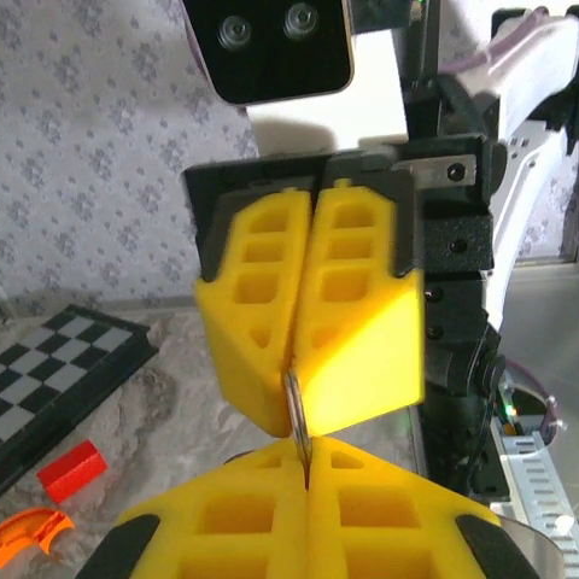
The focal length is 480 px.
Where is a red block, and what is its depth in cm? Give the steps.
Pixel: (64, 477)
Edge pixels: (62, 456), (82, 486)
Span in pixels = √((82 − 62)² + (486 − 456)²) = 36 px
Physical span ≈ 3.9 cm
Distance = focal length × physical span ÷ span in pixels = 480 × 3.9 ÷ 36 = 52.0 cm
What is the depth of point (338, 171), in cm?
13.4
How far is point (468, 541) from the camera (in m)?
0.058
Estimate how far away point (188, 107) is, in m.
0.666
